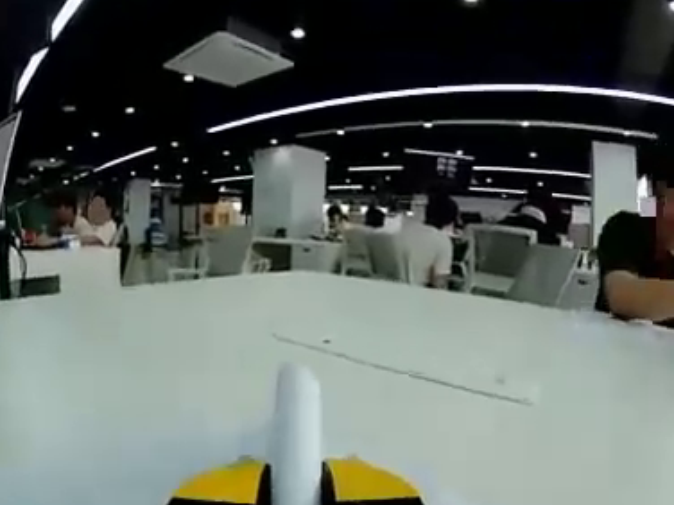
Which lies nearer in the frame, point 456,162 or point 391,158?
point 456,162

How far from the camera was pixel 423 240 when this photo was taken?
7.663ft

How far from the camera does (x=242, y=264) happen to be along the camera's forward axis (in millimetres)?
2331

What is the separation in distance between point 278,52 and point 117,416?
3460 millimetres

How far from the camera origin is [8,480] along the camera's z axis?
10.8 centimetres

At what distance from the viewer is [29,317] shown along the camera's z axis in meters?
0.41

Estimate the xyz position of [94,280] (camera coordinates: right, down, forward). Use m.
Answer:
(-1.323, 0.124, 1.763)

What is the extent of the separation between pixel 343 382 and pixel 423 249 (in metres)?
2.09

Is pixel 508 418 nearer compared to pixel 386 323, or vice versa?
pixel 508 418

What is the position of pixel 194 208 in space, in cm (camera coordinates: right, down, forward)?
(-192.6, -63.2, 489.4)

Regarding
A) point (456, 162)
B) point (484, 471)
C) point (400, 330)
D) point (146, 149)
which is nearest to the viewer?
point (484, 471)

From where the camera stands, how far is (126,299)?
23.19 inches

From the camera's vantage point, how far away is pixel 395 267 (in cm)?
234.0

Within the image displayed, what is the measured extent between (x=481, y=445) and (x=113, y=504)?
21.6cm

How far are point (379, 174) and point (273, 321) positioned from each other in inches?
212.85

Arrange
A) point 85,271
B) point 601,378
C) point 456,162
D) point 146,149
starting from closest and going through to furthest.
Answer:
point 601,378 < point 85,271 < point 456,162 < point 146,149

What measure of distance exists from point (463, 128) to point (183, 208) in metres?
4.21

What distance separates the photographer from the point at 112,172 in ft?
16.20

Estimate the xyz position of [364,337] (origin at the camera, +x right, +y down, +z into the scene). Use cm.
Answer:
(3.5, 10.4, 45.7)

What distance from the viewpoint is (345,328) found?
497 millimetres

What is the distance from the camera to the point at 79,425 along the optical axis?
0.18 meters

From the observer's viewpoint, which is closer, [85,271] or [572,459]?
[572,459]

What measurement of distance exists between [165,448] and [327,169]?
6.17 metres
